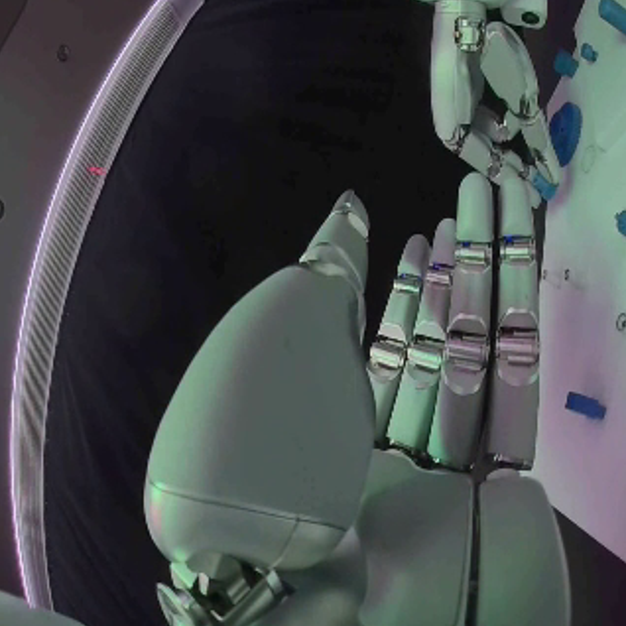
> Based on this photo, what's the distance between the surface at (294, 62) and the surface at (341, 115)?
A: 125.6 cm
B: 13.4 cm
C: 59.5 cm
D: 28.2 cm
D: 28.2 cm
> depth from camera for the surface at (136, 504)
A: 76.8 cm
B: 39.9 cm
A: 76.8 cm
> What's nearer the camera in this picture, the surface at (223, 126) or the surface at (341, 115)?
A: the surface at (223, 126)
B: the surface at (341, 115)
B: the surface at (341, 115)
